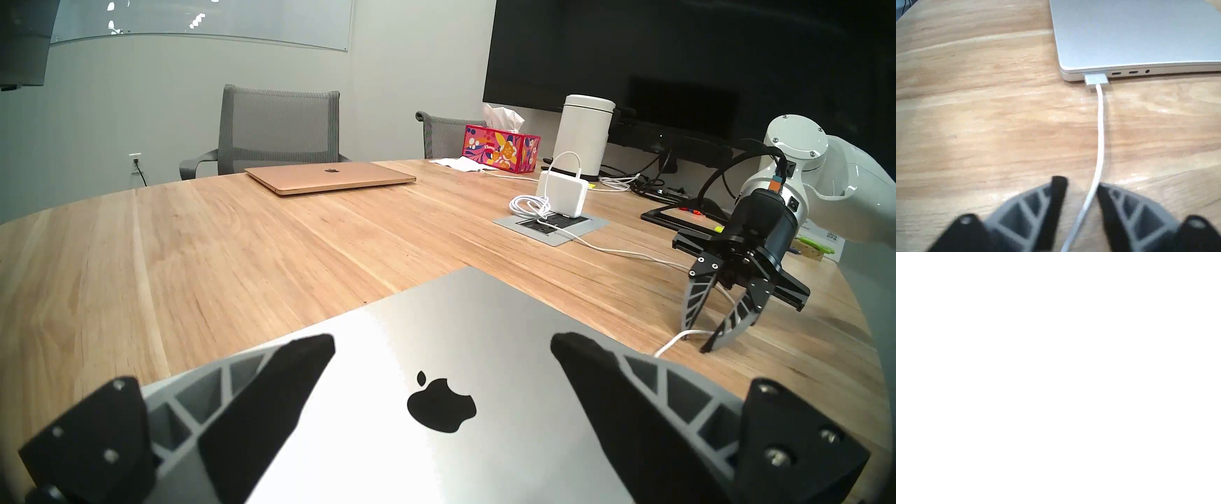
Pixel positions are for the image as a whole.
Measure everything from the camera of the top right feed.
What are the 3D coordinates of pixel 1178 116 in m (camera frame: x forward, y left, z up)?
(0.143, -0.094, 0.008)

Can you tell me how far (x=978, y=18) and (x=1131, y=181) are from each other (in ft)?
0.828

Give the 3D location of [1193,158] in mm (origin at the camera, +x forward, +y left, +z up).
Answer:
(122, -92, -22)

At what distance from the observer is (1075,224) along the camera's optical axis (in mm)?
106

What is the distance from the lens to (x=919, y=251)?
0.332ft

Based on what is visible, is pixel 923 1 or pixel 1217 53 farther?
pixel 923 1

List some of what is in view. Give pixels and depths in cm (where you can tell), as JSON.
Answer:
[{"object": "charging cable", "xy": [1100, 130]}, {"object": "MacBook", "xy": [1133, 16], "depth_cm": 19.8}]

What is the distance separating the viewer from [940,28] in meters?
0.234

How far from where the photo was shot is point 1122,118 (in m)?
0.145

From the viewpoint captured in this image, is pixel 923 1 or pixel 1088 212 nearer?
pixel 1088 212

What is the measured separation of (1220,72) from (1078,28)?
150 millimetres

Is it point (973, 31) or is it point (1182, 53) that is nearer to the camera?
point (1182, 53)

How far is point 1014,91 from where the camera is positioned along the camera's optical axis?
0.166m

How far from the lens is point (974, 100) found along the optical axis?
0.162 metres

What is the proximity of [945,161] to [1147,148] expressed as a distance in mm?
138

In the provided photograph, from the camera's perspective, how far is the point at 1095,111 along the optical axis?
5.89 inches

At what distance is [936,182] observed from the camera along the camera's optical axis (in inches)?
4.93
